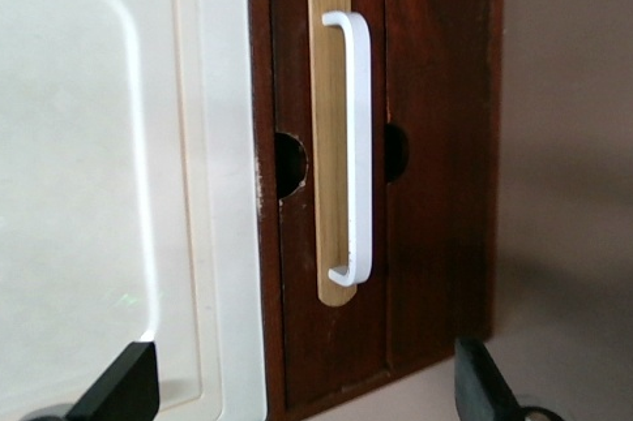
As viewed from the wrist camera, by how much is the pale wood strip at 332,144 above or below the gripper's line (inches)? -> Move 1.4 inches up.
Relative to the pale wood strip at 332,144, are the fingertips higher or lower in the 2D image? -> In the 2D image, the fingertips appear lower than the pale wood strip at 332,144.
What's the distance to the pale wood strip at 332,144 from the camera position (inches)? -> It's 12.5 inches away.
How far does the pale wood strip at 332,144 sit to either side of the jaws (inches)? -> Estimate: 0.3 inches right.
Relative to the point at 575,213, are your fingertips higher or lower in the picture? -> The fingertips are lower in the picture.
